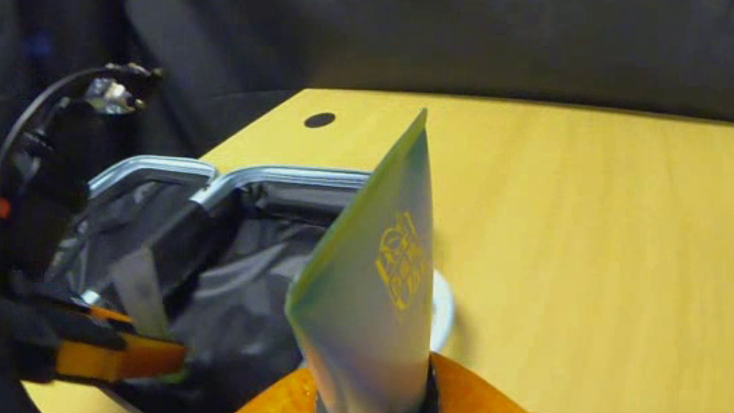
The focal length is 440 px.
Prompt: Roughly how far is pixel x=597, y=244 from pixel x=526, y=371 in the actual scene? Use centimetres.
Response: 17.2 cm.

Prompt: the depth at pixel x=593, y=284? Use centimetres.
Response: 34.7 cm.

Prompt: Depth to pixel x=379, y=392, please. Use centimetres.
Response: 9.5 cm.

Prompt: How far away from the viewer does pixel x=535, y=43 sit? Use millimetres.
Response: 556 mm.

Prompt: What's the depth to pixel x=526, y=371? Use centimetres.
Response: 29.5 cm.

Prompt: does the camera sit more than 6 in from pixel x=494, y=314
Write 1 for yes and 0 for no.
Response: 1

